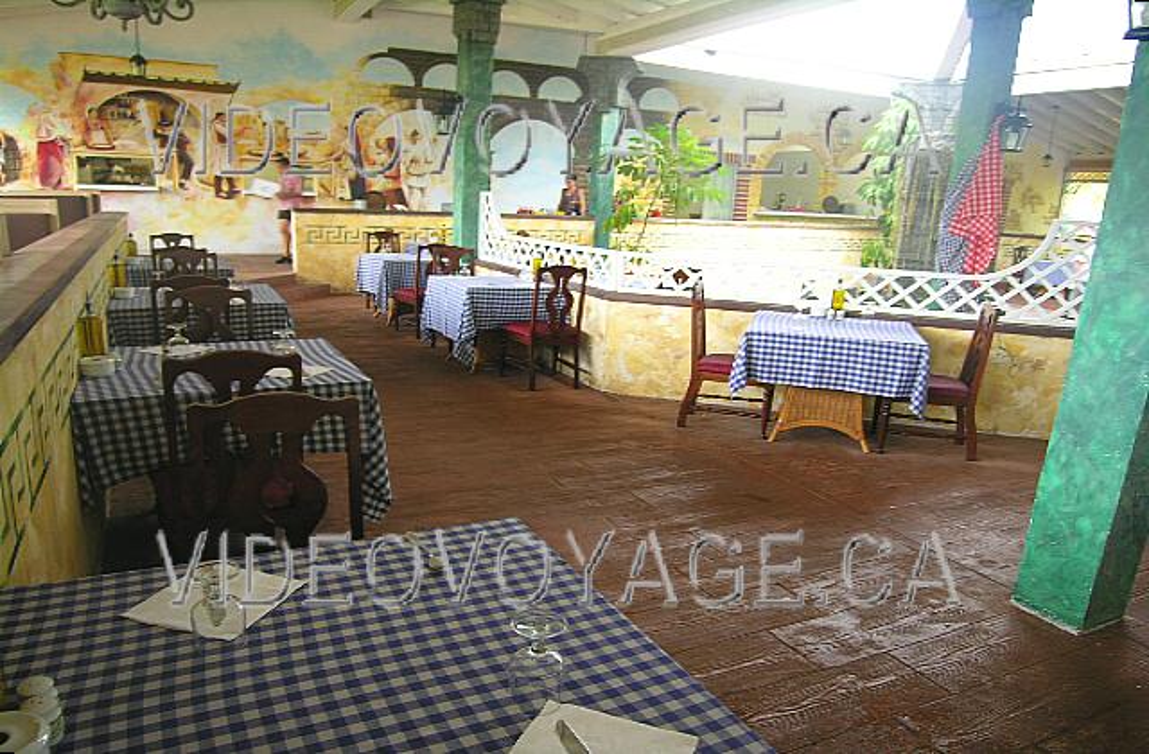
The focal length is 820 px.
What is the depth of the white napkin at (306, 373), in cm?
342.6
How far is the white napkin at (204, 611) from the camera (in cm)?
152.9
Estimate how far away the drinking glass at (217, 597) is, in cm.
146.4
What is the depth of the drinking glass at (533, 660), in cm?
129.2
